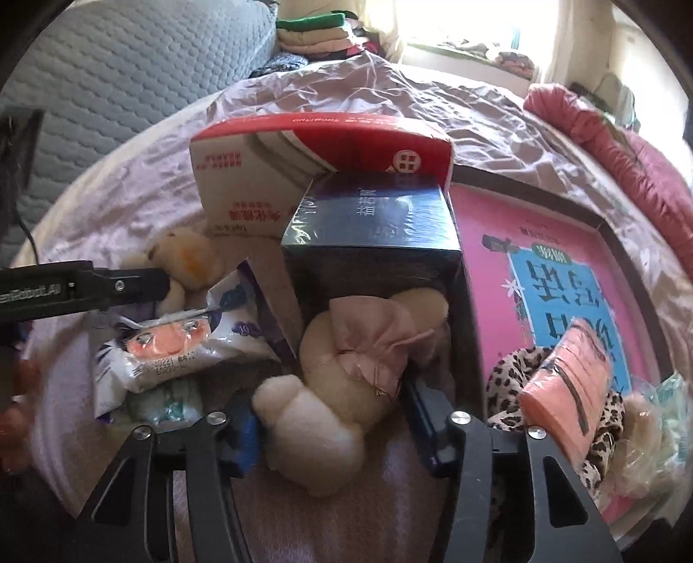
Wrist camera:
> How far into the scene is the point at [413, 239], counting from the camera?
0.101 meters.
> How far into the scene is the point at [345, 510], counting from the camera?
0.088 meters.
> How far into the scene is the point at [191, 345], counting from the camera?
0.103 meters.
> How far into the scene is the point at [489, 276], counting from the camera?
0.162 meters.
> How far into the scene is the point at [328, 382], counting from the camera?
0.095 meters.
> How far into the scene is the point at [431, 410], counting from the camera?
0.080 meters.
